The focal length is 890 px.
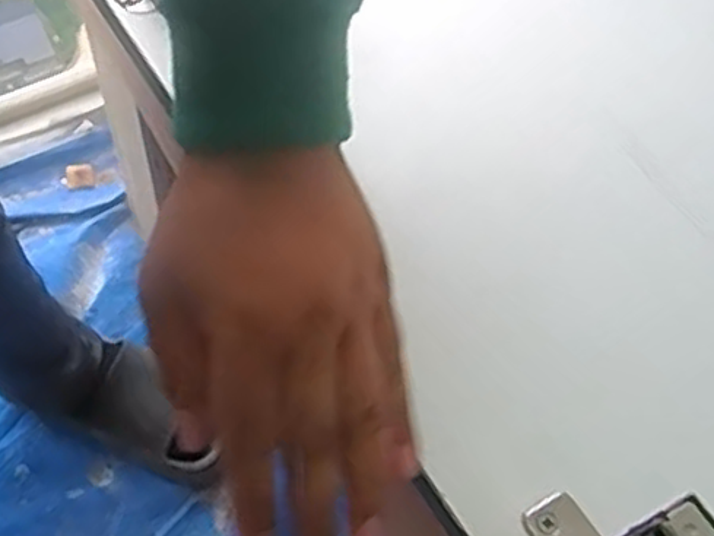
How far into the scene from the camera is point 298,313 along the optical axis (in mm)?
306

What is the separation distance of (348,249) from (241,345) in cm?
5.5

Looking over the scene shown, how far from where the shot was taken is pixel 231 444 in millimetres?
310

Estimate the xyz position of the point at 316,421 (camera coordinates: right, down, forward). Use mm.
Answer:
(-15, 53, 309)

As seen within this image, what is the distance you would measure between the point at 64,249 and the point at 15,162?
5.56 inches

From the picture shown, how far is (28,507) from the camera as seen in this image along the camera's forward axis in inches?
36.63

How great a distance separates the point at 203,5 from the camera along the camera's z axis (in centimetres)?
31.5

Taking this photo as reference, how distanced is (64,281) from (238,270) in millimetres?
820

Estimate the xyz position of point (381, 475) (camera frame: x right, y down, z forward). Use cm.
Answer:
(0.8, 7.4, 32.3)

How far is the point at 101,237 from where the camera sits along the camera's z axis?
109.2cm

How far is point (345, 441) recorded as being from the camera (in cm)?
31.3

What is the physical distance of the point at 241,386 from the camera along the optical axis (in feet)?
0.998

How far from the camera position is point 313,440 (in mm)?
309

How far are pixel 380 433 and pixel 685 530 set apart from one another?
0.098 m

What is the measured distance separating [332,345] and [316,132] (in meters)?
0.082

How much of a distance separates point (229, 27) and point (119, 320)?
768mm

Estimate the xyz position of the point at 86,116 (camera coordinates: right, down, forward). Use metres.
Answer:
(-0.358, -0.202, 1.134)

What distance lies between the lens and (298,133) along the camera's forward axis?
33.0 cm
